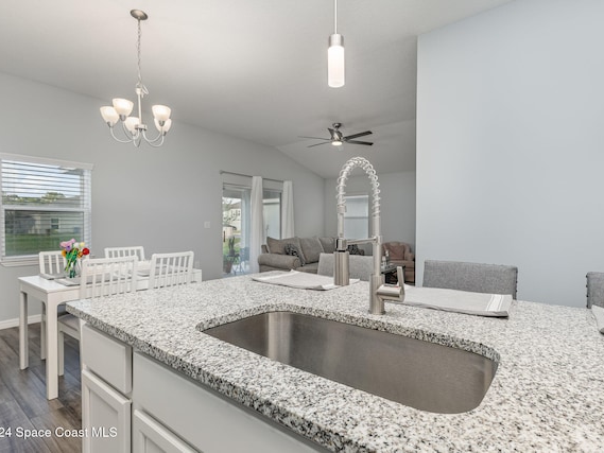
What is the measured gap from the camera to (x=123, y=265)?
8.09ft

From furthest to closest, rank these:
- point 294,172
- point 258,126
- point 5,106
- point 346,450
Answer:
point 294,172
point 258,126
point 5,106
point 346,450

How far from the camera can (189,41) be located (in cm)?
286

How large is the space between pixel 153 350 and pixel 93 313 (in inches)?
16.6

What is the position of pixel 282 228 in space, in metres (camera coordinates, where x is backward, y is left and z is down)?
(-6.98, 0.41, 0.04)

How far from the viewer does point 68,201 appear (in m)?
4.02

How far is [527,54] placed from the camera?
2288 millimetres

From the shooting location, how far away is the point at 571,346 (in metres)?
0.76

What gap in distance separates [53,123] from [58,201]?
2.98ft

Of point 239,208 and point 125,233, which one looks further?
point 239,208

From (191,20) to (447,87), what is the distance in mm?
2143

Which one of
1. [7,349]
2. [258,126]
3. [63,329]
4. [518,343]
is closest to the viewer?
[518,343]

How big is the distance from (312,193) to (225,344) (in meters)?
7.13

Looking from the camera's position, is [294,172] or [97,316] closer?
[97,316]

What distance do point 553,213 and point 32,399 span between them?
3714mm

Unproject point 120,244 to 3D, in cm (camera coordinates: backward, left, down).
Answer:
(-445, 246, 24)

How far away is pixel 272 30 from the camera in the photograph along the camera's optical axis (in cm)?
269

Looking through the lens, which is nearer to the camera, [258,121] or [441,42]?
[441,42]

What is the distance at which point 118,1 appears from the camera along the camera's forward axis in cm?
236

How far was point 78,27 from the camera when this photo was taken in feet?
8.73

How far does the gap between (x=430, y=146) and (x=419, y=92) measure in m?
0.51

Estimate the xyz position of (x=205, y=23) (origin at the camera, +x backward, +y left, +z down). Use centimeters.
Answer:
(-261, 77, -163)

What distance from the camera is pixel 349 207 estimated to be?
25.8 ft
